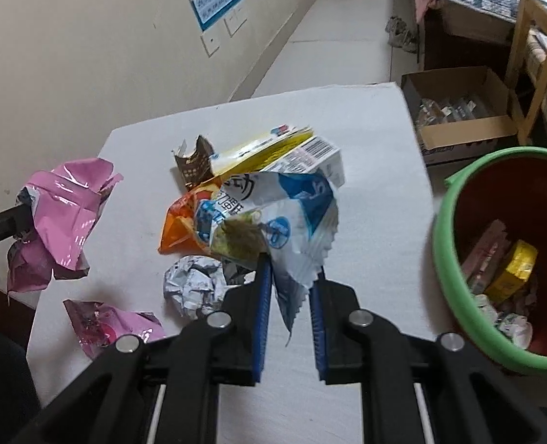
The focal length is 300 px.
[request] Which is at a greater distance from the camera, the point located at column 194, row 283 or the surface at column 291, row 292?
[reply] The point located at column 194, row 283
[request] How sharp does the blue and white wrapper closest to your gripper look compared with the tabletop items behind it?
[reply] Blurrier, less sharply focused
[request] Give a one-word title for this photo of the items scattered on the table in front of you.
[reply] Wrappers
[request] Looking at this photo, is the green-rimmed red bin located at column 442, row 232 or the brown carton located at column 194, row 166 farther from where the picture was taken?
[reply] The brown carton
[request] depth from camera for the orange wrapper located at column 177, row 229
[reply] 321 mm
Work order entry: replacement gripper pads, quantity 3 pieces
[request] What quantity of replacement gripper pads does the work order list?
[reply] The work order lists 3 pieces.
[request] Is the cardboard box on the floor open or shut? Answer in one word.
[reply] Open
